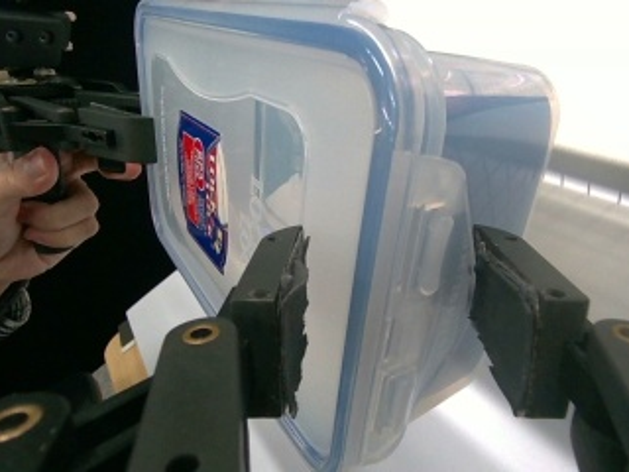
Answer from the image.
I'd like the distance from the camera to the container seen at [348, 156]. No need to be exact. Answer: 0.09 meters
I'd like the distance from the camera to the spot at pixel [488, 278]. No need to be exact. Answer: 0.09 meters
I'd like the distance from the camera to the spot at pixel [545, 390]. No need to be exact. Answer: 0.07 meters
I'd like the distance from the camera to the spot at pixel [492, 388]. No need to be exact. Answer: 0.30 meters
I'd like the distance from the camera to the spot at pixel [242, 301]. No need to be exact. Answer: 0.07 meters
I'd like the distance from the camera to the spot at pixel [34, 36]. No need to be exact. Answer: 0.26 meters
